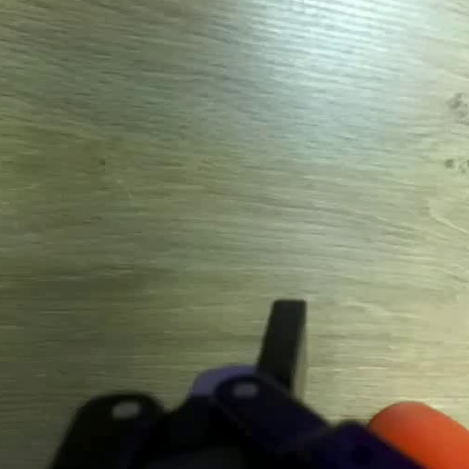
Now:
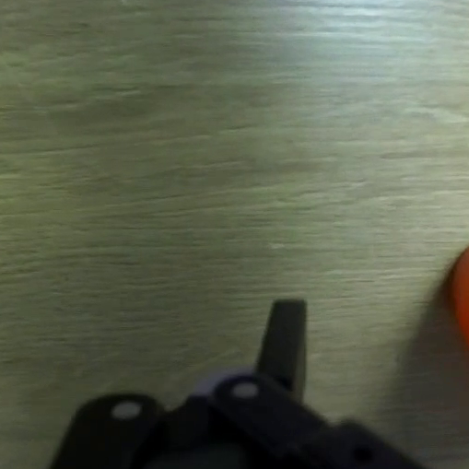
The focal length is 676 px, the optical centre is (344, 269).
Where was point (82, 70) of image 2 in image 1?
[89, 251]
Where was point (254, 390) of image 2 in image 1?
on the gripper
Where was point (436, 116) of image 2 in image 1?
[367, 309]
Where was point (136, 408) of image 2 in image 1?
on the gripper
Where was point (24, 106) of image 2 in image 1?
[36, 274]
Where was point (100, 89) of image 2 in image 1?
[101, 267]
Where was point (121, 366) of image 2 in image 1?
out of view
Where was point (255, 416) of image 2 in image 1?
on the gripper
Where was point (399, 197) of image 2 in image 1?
[330, 368]
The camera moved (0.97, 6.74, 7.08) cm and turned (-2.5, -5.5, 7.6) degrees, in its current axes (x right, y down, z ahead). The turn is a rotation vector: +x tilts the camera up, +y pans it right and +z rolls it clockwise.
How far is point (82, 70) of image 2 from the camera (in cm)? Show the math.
In image 1: (89, 251)
Lens distortion: small
With the camera's turn undone = (89, 251) rotated by (2.5, 5.5, -7.6) degrees = (158, 251)
Parallax in y = 251 - 70 = 181 px
Pixels from centre = 251 - 269 = -18 px
Depth = (focal length * move down - pixels from centre * move ahead) / parallax = (676 * 6.74 - (-18) * 7.08) / 181 = (4556.24 - (-127.44)) / 181 = 4683.68 / 181 = 25.9 cm
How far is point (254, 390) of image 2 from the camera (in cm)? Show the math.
In image 1: it moves with the camera, so can't triangulate
Estimated depth: about 11.6 cm
